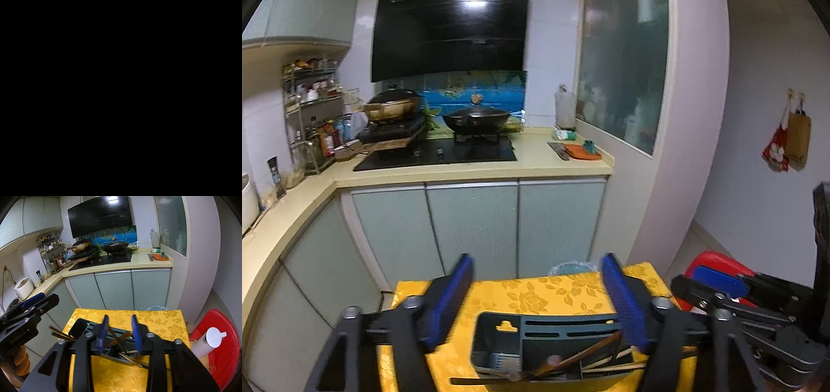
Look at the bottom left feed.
Prompt: Please tell me the depth of the small table at (158, 321) as seen from the camera.
Response: 16.5 inches.

Prompt: Estimate the camera's range to the spot at (64, 247).
Response: 48.0 inches.

Prompt: If I'm looking through this camera, how far away is the spot at (115, 345)?
Response: 9.8 inches.

Prompt: Which lies at a shorter distance from the camera: the spot at (147, 223) or the spot at (133, 342)?
Response: The spot at (133, 342).

Prompt: Depth to the spot at (186, 264), please.
Response: 18.6 inches.

Prompt: Quick one: depth of the spot at (182, 247)?
Response: 19.0 inches.

